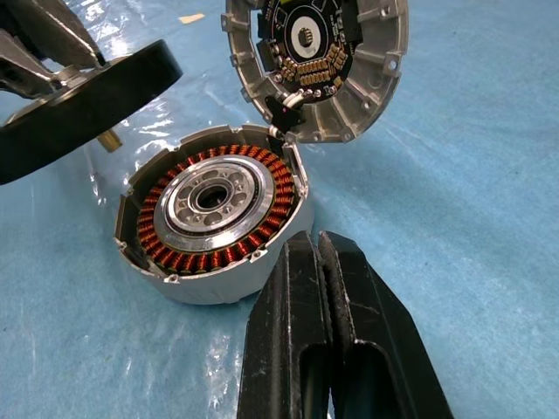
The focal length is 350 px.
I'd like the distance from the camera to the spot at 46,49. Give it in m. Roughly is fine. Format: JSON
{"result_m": 0.13}
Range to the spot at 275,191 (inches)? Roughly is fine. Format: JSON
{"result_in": 6}
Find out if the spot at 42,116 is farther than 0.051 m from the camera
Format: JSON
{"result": true}
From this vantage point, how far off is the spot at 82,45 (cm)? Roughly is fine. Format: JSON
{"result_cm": 12}
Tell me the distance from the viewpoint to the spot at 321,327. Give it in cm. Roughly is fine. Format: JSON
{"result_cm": 6}
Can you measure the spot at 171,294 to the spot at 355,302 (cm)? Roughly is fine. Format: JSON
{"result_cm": 10}
